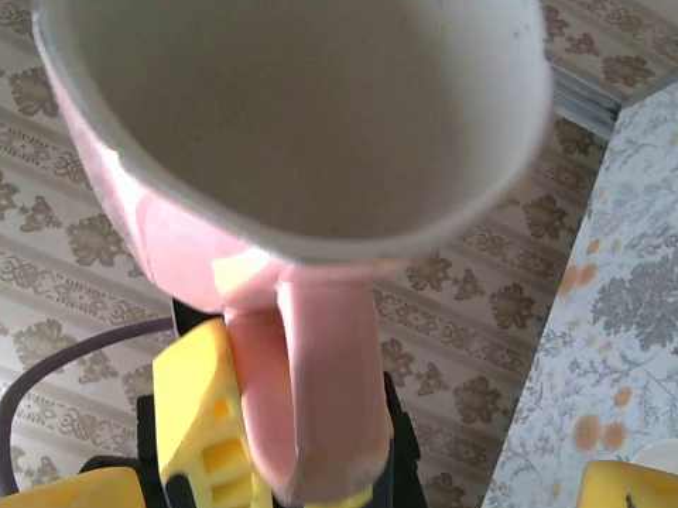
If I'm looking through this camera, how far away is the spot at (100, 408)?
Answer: around 0.667 m
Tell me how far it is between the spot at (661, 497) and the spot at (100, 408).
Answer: around 0.700 m
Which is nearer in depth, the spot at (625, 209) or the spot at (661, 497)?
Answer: the spot at (661, 497)
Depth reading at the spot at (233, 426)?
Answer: around 0.126 m
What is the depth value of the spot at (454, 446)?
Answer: around 0.739 m
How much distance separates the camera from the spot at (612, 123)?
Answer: around 0.809 m
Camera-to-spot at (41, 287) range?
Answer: around 0.672 m
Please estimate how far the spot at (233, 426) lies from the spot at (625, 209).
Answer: around 0.637 m
